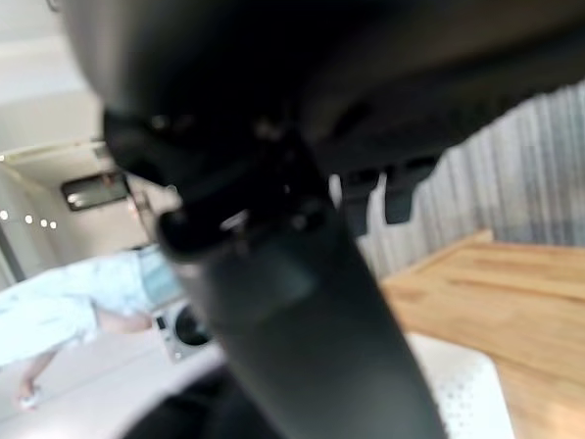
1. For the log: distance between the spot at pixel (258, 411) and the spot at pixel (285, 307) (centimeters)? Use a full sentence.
A straight line from the spot at pixel (258, 411) to the spot at pixel (285, 307) would be 5.2 cm long.
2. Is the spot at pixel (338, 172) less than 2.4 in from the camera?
no
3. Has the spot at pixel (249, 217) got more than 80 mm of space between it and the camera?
no
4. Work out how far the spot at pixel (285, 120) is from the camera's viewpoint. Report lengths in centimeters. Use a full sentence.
Seen from the camera, the spot at pixel (285, 120) lies at a depth of 6.4 cm.
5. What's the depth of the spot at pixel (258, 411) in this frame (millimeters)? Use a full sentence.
Seen from the camera, the spot at pixel (258, 411) lies at a depth of 89 mm.
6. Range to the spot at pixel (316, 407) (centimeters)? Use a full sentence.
The distance between the lens and the spot at pixel (316, 407) is 6.5 cm.
